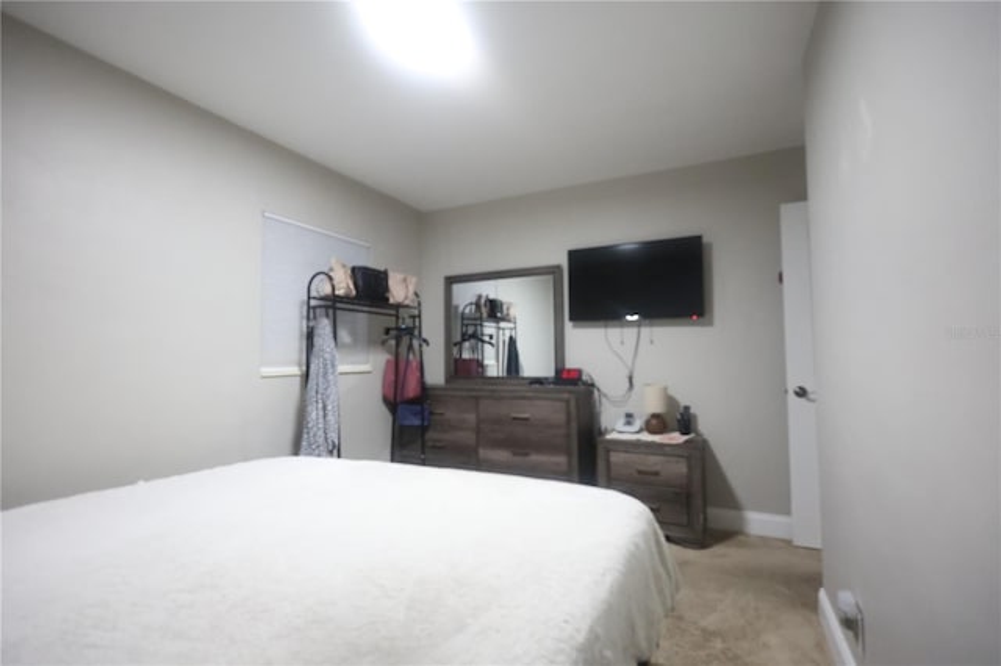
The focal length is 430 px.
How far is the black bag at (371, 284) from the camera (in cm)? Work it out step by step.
Edge pixels: (350, 277), (388, 277)
Physical span: about 26.7 cm
Apparent span = 388 - 350 = 38 px
Distance = focal length * physical span / apparent span = 430 * 26.7 / 38 = 302.1 cm
